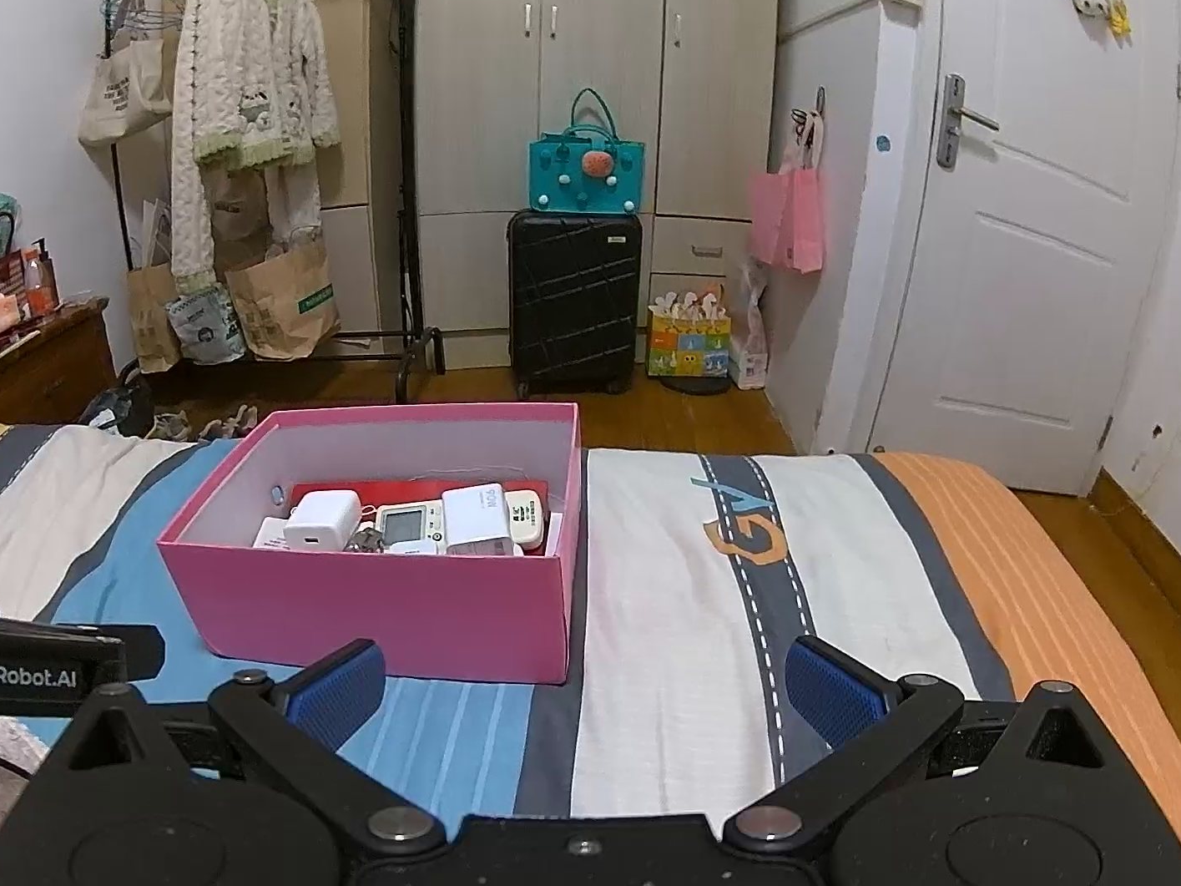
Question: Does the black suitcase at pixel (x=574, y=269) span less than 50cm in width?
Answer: yes

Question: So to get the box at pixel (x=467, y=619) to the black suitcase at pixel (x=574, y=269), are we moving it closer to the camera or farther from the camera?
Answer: farther

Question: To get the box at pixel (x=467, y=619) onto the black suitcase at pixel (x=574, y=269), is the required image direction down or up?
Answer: up

